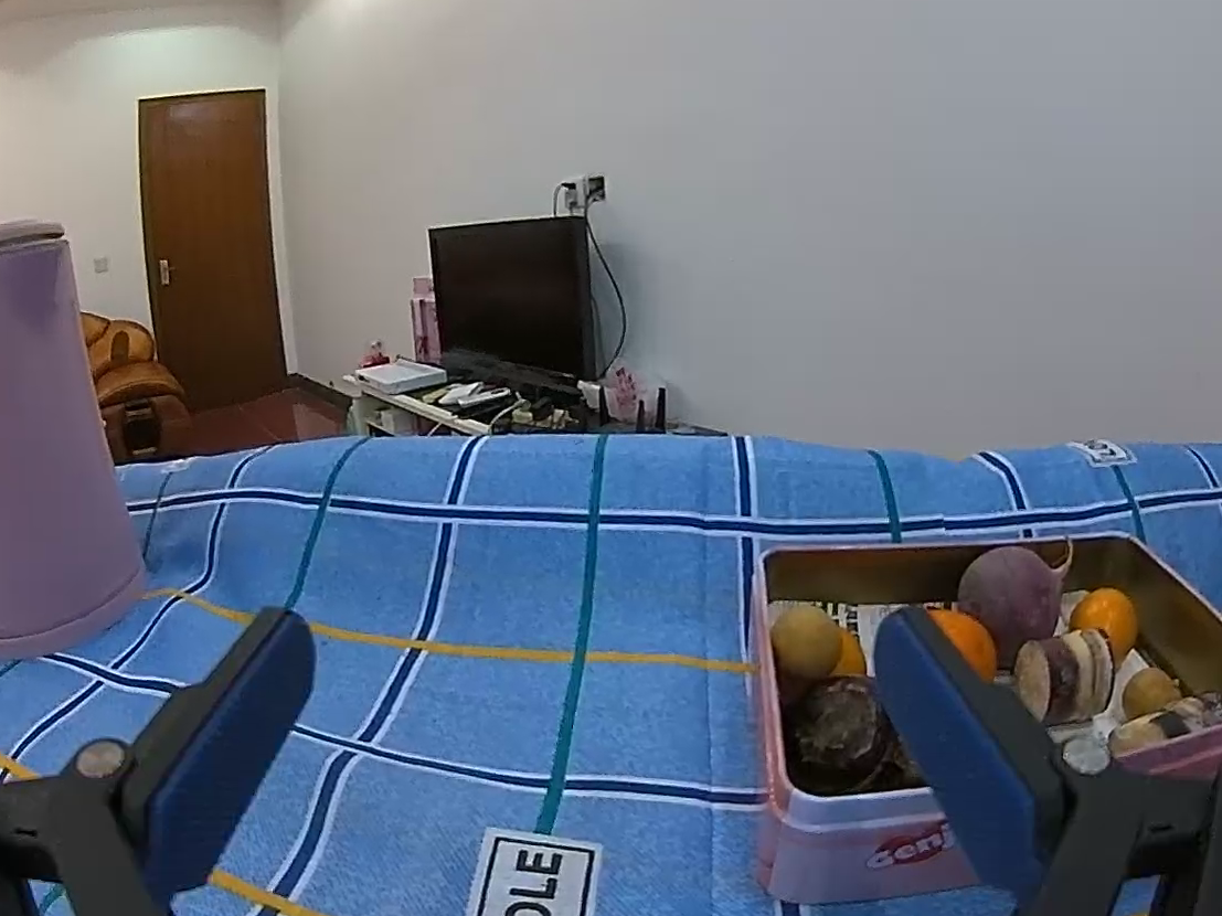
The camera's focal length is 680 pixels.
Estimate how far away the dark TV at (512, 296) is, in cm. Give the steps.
True size ≈ 43.8 cm
Opposite edges: (507, 221), (518, 365)
Apparent size = √((518 − 507)² + (365 − 221)²) = 144 px
Distance from the camera = focal length × true size ÷ apparent size = 680 × 43.8 ÷ 144 = 206.8 cm
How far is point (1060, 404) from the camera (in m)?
1.044
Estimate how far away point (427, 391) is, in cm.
222.3
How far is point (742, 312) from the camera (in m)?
1.576
